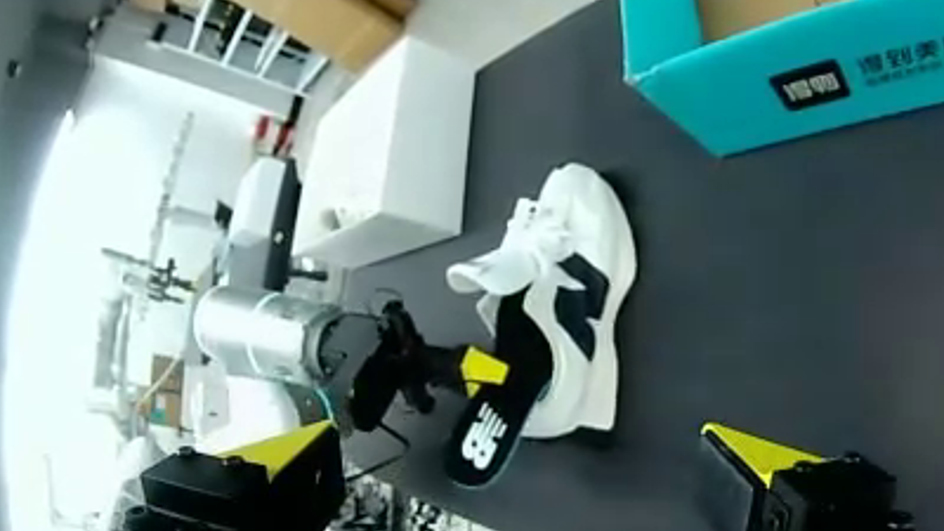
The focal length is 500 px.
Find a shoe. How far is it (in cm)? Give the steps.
Location: (562, 256)
Edge pixels: (517, 207), (614, 406)
Span in the image = sqrt((614 - 517)^2 + (406 - 207)^2) = 221 px
Physical span: about 22.6 cm
Distance from the camera = focal length * physical span / span in the image = 500 * 22.6 / 221 = 51.1 cm
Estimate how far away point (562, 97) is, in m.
0.644
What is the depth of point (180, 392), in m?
3.433
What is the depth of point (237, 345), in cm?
49.0
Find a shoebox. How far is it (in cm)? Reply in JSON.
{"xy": [905, 29], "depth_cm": 23.3}
